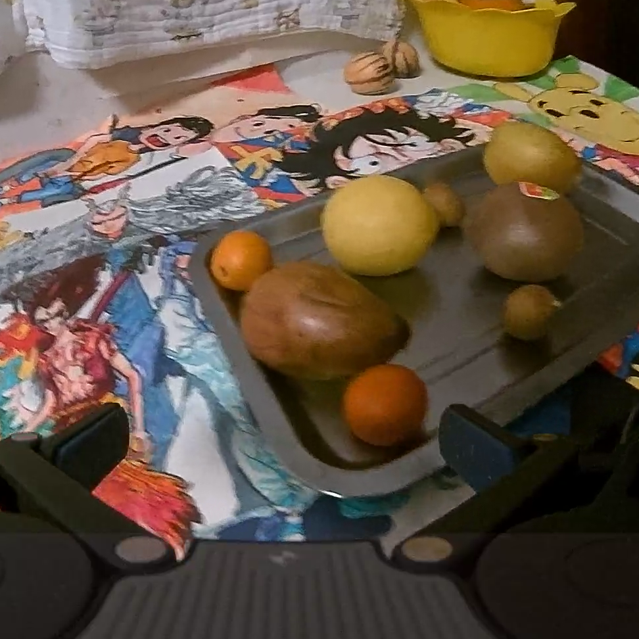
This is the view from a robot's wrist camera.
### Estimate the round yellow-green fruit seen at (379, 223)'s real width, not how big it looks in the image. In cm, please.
6.3 cm

